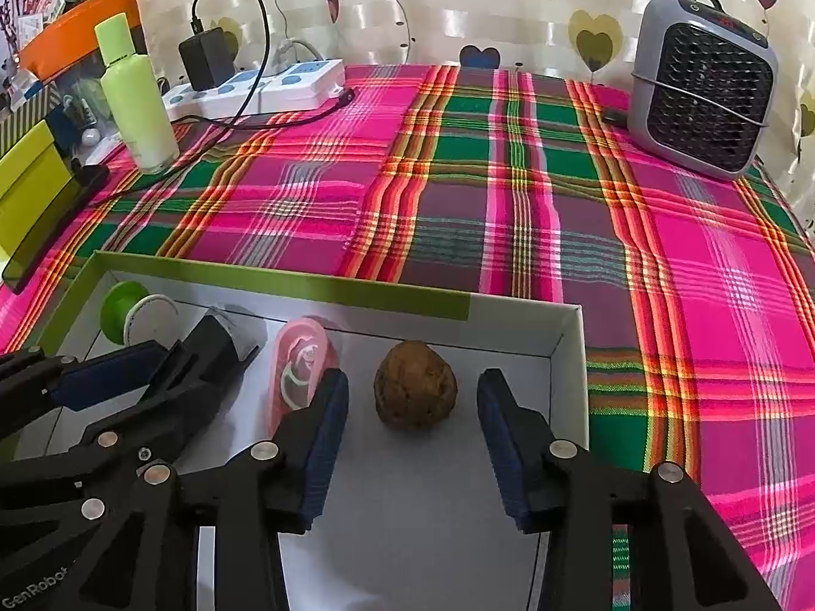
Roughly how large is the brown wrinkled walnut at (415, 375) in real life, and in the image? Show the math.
Actual size: about 2.8 cm
Edge pixels: (415, 341), (415, 429)
Size in the image = 429 - 341 = 88 px
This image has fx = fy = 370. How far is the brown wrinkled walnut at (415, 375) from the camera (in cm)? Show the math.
Distance = focal length * actual size / size in the image = 370 * 2.8 / 88 = 11.8 cm
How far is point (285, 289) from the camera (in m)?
0.14
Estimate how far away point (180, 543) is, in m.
0.05
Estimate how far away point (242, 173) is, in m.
0.24
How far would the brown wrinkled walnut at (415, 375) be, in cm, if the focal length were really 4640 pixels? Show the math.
Distance = focal length * actual size / size in the image = 4640 * 2.8 / 88 = 147.6 cm
